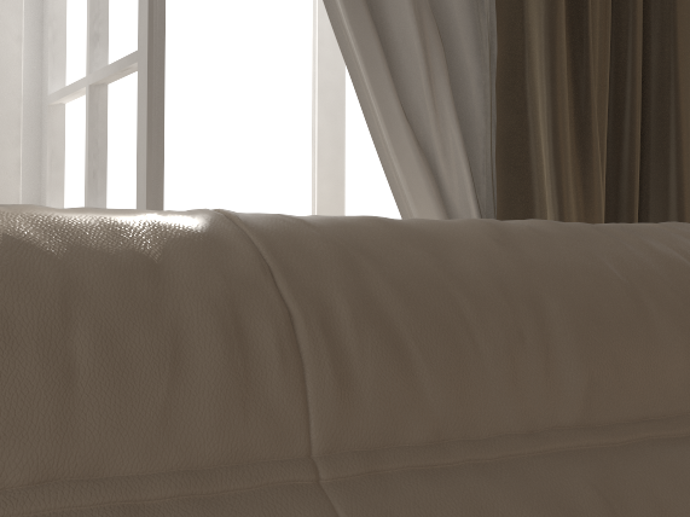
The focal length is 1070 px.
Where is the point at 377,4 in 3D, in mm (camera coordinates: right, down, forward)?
(59, -460, 1925)

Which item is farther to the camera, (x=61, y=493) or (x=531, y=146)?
(x=531, y=146)

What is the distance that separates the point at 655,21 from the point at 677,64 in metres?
0.10

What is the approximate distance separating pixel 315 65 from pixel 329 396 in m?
1.92

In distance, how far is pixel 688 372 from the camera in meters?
1.18

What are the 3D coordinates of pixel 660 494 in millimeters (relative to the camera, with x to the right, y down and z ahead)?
(311, 233, 1049)

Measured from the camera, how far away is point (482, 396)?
1.04 m

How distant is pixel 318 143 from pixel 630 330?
169 centimetres

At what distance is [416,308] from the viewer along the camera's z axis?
1046 millimetres

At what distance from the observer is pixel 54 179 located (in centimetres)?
239

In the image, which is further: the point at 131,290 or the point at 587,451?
the point at 587,451

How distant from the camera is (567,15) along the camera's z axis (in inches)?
78.6

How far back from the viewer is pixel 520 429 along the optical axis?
1050 millimetres

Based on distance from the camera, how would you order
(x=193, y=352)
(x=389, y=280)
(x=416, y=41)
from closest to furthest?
(x=193, y=352) → (x=389, y=280) → (x=416, y=41)

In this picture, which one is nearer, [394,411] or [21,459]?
[21,459]

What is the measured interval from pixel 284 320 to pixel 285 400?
7 cm

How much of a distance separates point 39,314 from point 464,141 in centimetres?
129

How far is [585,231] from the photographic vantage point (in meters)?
1.32

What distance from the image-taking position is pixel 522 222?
133 centimetres

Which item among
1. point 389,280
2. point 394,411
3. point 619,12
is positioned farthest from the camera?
point 619,12

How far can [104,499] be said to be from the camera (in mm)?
832

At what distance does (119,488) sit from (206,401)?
0.10 meters

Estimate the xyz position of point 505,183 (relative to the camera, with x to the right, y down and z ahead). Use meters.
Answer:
(0.29, -0.14, 1.94)
